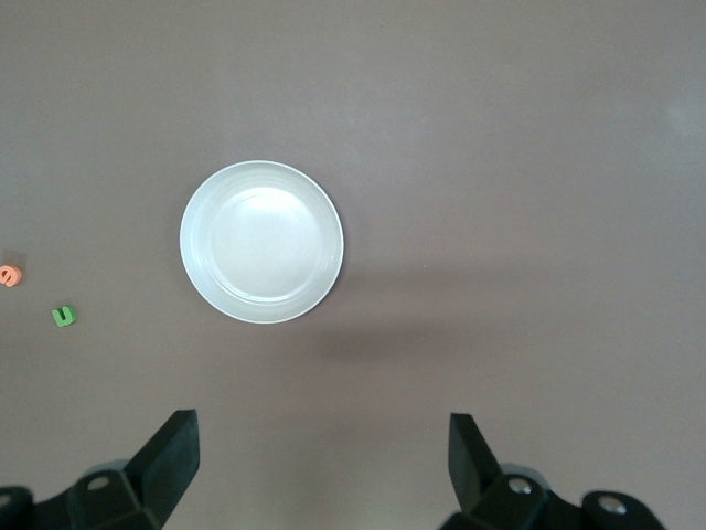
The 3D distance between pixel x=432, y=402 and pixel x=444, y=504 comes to 15.4 centimetres.
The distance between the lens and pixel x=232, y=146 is 52.3 centimetres.
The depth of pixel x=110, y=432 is 58.5 centimetres.
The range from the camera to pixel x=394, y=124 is 51.7 centimetres.
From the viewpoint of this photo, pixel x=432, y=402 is 57.3 centimetres away.
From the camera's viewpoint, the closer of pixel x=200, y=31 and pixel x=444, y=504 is pixel x=200, y=31.
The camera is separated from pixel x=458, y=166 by 52.5 centimetres.
